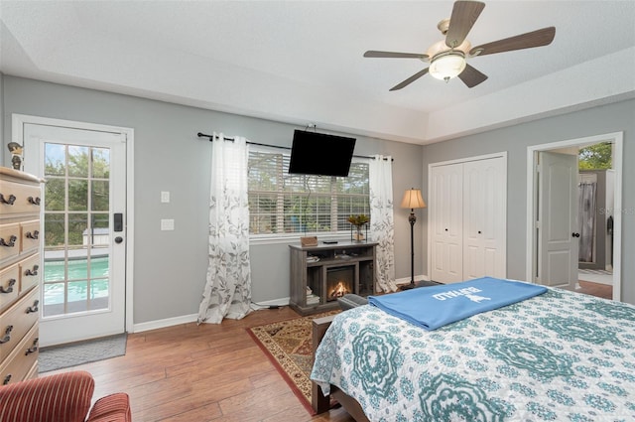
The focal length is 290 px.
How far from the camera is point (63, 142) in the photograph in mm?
2746

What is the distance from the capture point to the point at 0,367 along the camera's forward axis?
50.8 inches

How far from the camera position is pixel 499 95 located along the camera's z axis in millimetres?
3682

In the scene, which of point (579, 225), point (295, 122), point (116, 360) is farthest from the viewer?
point (579, 225)

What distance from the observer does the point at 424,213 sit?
5.17 metres

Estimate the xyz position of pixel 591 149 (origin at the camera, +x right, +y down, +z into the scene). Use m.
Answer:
(5.87, -1.32, 6.11)

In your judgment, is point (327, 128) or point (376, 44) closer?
point (376, 44)

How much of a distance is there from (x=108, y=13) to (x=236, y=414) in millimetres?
3077

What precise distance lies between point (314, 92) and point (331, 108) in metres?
0.34

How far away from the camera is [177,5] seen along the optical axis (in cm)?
213

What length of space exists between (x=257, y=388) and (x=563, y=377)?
184cm

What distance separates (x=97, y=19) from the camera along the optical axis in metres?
2.29

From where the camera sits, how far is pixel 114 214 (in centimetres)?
297

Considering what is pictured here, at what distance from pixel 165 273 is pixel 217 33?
250 cm

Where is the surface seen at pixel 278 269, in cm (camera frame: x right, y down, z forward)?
(-53, 80, 390)

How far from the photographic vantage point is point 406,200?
4602mm

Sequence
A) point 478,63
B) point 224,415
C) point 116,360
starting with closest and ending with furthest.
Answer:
point 224,415 < point 116,360 < point 478,63

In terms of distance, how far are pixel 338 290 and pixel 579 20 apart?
11.8 feet

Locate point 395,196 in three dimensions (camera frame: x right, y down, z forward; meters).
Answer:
(1.34, -0.26, 4.91)

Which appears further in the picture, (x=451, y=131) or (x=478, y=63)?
(x=451, y=131)

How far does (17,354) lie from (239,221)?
2.19 metres

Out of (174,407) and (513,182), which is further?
(513,182)

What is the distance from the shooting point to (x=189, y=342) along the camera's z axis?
2.83 m
